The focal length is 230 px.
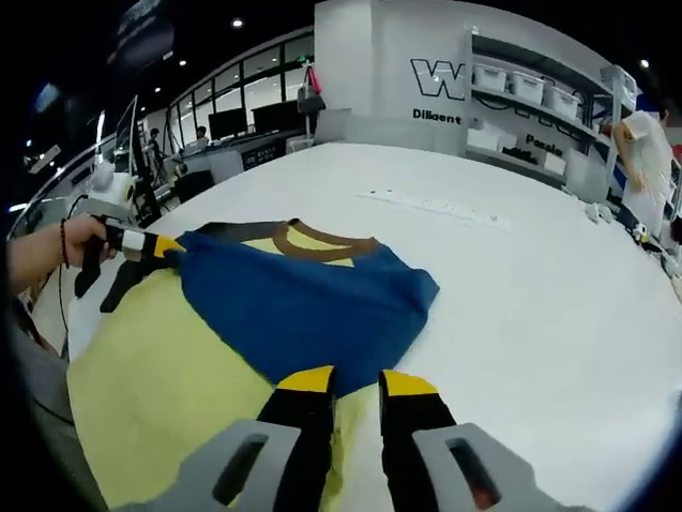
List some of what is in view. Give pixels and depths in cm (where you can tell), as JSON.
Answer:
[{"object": "thin pale strip", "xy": [437, 208], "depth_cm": 35.5}, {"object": "brown collar", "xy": [320, 237], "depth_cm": 28.8}, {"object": "blue panel", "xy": [307, 299], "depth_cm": 19.6}, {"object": "person", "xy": [646, 160]}]

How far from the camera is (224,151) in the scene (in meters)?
1.80

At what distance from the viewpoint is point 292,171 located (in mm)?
587

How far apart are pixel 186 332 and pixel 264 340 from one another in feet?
0.29

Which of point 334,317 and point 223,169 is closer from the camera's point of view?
point 334,317

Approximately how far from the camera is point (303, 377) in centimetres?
9.1

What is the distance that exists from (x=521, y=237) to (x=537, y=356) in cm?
22.7

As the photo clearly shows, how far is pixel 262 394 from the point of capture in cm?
13.0

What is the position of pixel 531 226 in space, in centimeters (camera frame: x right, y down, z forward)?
(35.3, -6.1, 30.8)

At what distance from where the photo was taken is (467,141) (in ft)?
4.84

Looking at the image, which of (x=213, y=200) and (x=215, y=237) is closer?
(x=215, y=237)

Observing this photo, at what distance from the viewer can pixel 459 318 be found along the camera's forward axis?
174 mm

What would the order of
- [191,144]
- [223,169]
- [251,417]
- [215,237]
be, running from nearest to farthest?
1. [251,417]
2. [215,237]
3. [223,169]
4. [191,144]

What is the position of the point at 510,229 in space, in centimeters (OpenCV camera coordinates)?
(27.9, -4.8, 29.7)

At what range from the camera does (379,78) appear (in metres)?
1.86

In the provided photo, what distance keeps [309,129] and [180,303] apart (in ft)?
8.41

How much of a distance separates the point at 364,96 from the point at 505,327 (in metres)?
2.50

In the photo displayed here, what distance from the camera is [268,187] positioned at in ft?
1.59
